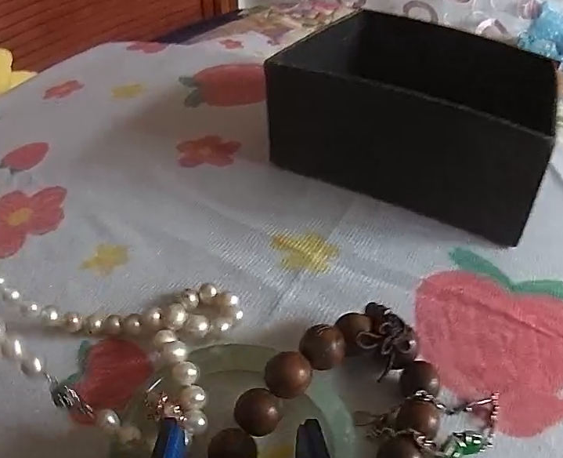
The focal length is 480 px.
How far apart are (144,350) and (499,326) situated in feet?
0.426

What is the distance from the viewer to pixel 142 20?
1093 millimetres

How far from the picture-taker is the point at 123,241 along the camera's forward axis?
7.93 inches

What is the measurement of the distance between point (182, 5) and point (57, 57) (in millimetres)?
429

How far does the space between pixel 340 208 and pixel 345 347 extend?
0.088 m

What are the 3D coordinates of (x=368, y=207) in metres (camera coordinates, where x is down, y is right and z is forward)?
(-0.010, 0.040, 0.218)

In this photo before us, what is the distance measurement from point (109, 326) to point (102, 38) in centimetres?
102.2

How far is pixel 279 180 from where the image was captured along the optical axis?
235mm

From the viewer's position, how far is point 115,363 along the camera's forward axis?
153 millimetres

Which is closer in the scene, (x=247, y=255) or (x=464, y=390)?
(x=464, y=390)

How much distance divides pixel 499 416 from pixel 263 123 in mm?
205

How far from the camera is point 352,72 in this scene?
0.294m

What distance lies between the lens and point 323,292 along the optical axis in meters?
0.179

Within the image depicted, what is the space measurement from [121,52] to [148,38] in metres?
0.824

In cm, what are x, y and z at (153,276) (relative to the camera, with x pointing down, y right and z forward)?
(1.8, -5.1, 18.6)

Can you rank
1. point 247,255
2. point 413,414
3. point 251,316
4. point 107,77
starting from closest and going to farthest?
1. point 413,414
2. point 251,316
3. point 247,255
4. point 107,77

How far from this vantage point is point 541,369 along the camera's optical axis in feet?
0.495

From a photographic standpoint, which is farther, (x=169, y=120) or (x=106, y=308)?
(x=169, y=120)

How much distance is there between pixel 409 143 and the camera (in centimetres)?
19.7

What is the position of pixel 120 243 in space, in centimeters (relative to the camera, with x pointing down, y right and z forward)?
(0.5, -6.9, 20.0)

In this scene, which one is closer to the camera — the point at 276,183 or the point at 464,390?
the point at 464,390

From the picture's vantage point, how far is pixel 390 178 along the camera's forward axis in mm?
212

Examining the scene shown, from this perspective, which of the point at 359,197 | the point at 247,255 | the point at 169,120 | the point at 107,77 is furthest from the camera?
the point at 107,77
